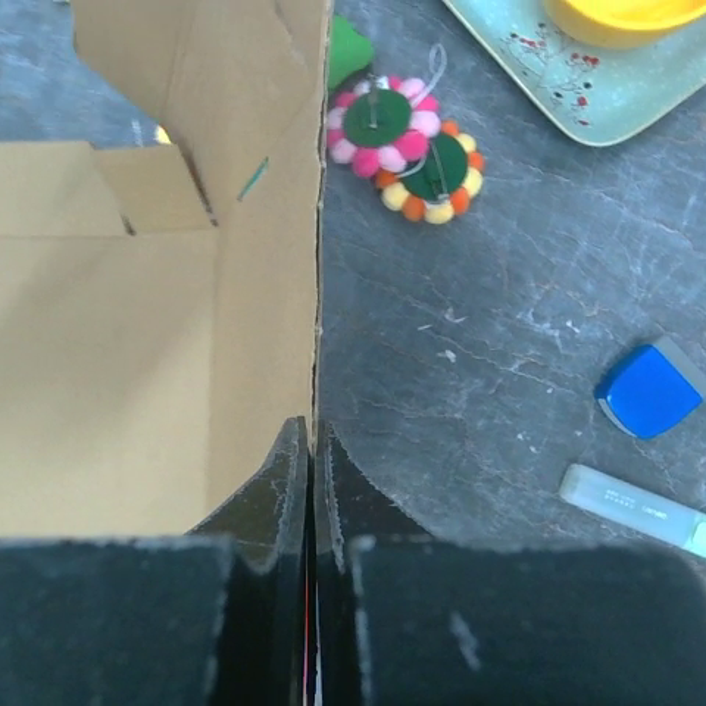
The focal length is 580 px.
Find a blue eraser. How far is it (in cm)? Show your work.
Location: (655, 386)
Opposite edges: (614, 423), (687, 357)
Size in pixels = √((687 − 614)² + (423 − 357)²) = 98 px
Actual size ≈ 5.5 cm
Depth = focal length × actual size / size in pixels = 580 × 5.5 / 98 = 32.6 cm
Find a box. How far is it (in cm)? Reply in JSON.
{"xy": [86, 322], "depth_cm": 35.1}
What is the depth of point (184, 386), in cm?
34.7
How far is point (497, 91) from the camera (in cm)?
36.0
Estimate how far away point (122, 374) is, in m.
0.348
